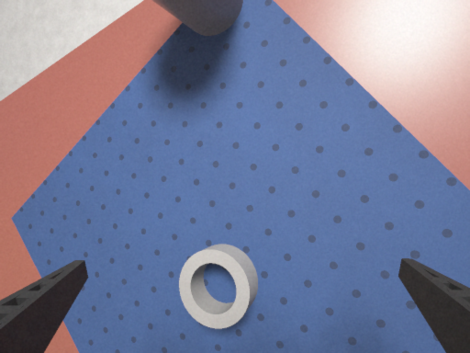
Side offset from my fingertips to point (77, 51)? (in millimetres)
148 millimetres to the left
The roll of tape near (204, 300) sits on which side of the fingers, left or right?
left
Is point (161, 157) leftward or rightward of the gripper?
left
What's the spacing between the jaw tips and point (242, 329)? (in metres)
0.124 metres
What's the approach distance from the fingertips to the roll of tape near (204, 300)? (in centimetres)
7.8 centimetres
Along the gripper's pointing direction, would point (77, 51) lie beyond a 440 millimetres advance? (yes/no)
no
